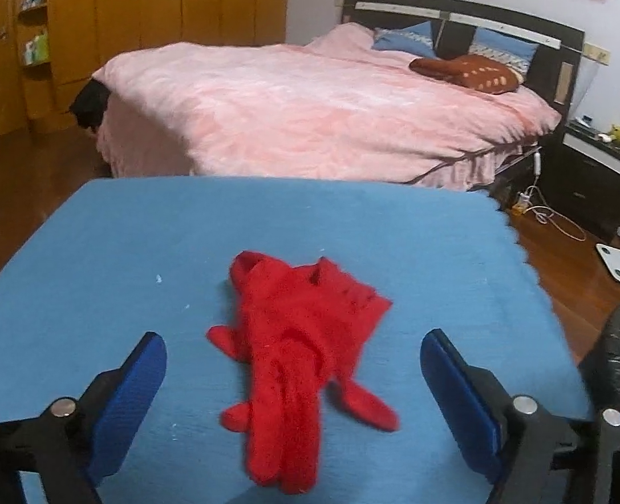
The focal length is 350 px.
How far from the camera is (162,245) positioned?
0.328m

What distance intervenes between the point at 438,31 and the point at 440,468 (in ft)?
8.156

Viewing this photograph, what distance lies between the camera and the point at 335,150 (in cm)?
63.4

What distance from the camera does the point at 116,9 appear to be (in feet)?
6.361

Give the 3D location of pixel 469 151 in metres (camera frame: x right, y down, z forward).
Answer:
(0.452, -0.277, 0.886)

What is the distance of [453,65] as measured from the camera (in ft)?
4.470

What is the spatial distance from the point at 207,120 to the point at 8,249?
1.161 meters

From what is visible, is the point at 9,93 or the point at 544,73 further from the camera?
the point at 9,93

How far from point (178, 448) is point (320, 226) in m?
0.264

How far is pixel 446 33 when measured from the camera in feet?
6.072

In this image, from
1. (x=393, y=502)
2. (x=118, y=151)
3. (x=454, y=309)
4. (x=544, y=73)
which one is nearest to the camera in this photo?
(x=393, y=502)

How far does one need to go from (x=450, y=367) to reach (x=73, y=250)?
363 millimetres

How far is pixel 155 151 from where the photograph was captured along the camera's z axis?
2.531 ft

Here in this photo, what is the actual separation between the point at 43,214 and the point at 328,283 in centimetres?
157.0

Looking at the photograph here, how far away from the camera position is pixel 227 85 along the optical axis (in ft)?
2.173

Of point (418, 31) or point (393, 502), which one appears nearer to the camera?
point (393, 502)

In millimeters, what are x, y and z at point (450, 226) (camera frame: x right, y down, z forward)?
(170, -29, 397)

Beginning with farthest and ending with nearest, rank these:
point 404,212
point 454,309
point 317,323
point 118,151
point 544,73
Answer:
point 544,73 > point 118,151 > point 404,212 > point 454,309 > point 317,323

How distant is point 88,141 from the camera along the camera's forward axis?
1937mm

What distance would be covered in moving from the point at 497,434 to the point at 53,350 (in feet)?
0.938

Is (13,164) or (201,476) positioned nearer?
(201,476)

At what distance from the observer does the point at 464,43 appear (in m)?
1.750

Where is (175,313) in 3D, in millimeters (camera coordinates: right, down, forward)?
(-107, 50, 261)
